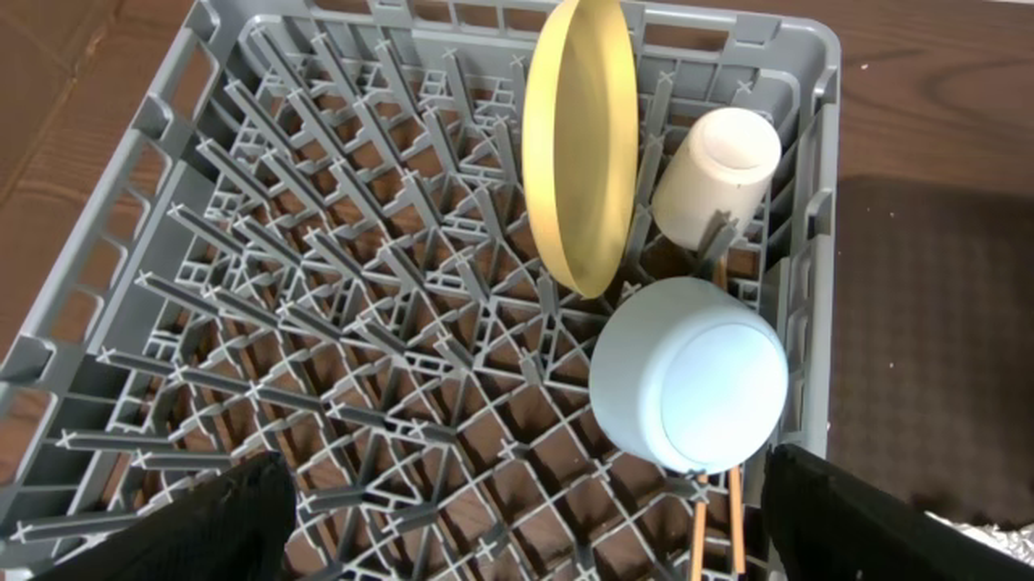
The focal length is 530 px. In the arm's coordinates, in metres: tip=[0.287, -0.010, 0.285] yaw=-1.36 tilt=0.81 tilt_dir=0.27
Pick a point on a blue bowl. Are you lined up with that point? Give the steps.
Blue bowl: pixel (689, 372)
Where the gripper would land, going straight down: (541, 480)
Offset right in the image ~ 0.079 m
Offset up in the image ~ 0.054 m
Image right, in the arm's axes = (cos(yaw), sin(yaw)) = (cos(-1.36), sin(-1.36)) = (0.209, -0.978)
Image up, in the arm's axes = (-sin(yaw), cos(yaw)) = (0.978, 0.209)
Move = offset right * image right + offset up * image up = 0.079 * (0.209, -0.978) + 0.054 * (0.978, 0.209) = (0.069, -0.066) m
Goal = tip + move = (0.287, -0.010) + (0.069, -0.066) = (0.356, -0.076) m
Length of the move = sqrt(0.069**2 + (-0.066)**2) = 0.095 m
Lined up (within 0.02 m)? 0.095 >= 0.02, so no
